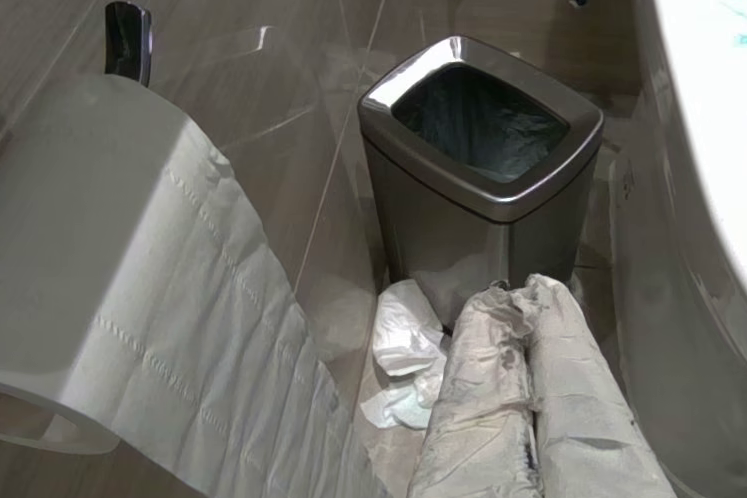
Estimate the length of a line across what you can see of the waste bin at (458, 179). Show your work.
Physical span ≈ 24.1 cm
Opposite edges: (375, 197), (596, 152)
Span in pixels = √((596 − 375)² + (197 − 152)²) = 226 px
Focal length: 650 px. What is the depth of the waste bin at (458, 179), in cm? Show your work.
Distance from the camera = focal length × physical span / span in pixels = 650 × 24.1 / 226 = 69.3 cm
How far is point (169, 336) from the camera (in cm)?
19.5
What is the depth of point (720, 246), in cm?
41.8
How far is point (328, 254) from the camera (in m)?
0.66
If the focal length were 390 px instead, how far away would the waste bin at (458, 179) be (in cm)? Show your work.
Distance from the camera = focal length × physical span / span in pixels = 390 × 24.1 / 226 = 41.6 cm
